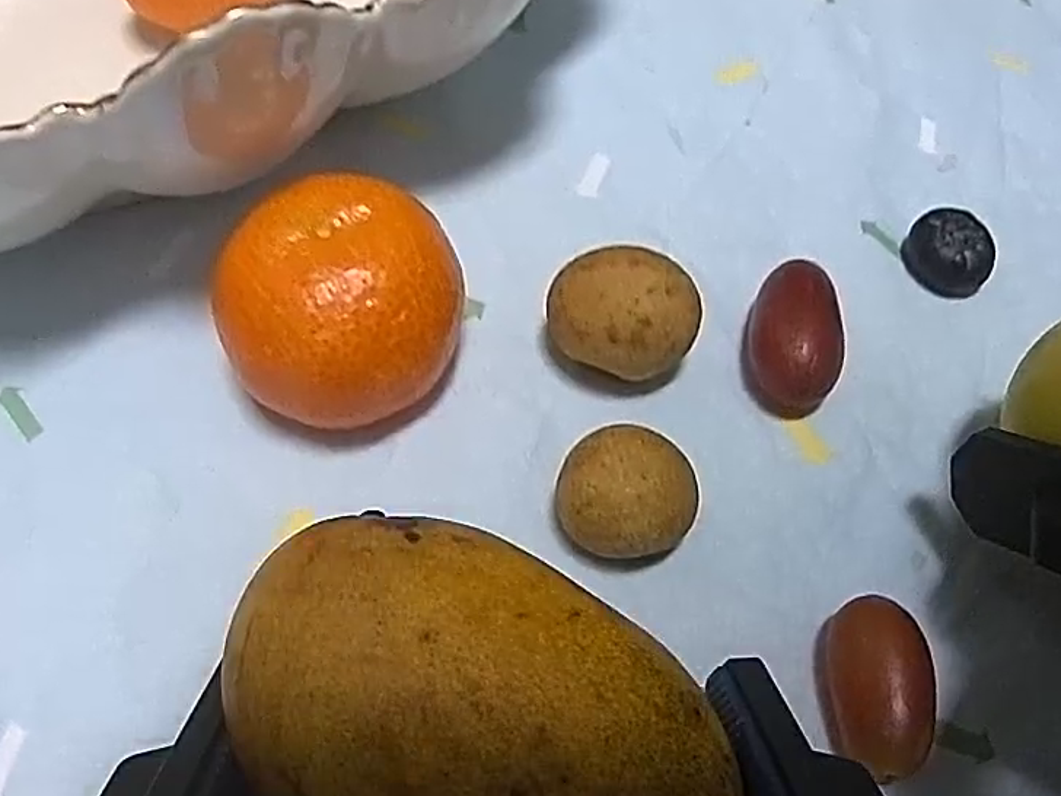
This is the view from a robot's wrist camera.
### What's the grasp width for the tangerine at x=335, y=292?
43 mm

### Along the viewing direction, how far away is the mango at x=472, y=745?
88 mm

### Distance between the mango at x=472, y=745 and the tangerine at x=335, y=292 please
80 mm

